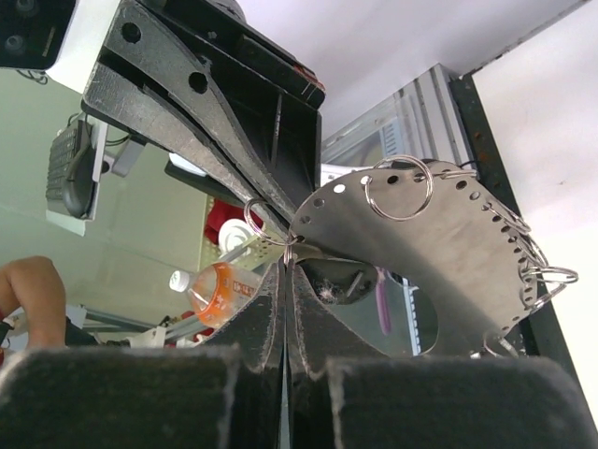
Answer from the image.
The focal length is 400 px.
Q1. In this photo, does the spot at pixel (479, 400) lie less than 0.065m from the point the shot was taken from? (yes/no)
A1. yes

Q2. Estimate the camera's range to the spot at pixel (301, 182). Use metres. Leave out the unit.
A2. 0.178

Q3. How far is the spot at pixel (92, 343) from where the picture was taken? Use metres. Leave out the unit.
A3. 0.900

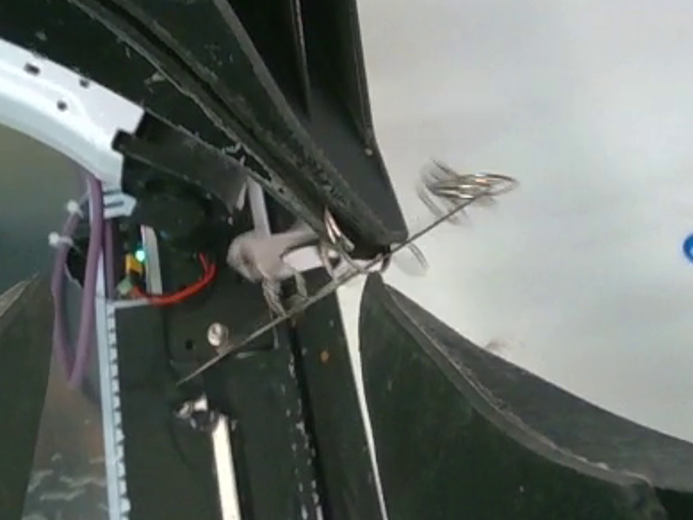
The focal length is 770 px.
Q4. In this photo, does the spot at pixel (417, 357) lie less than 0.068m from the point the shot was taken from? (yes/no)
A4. no

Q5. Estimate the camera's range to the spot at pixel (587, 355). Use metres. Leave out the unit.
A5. 0.509

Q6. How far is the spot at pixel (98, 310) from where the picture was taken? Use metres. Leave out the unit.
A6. 0.516

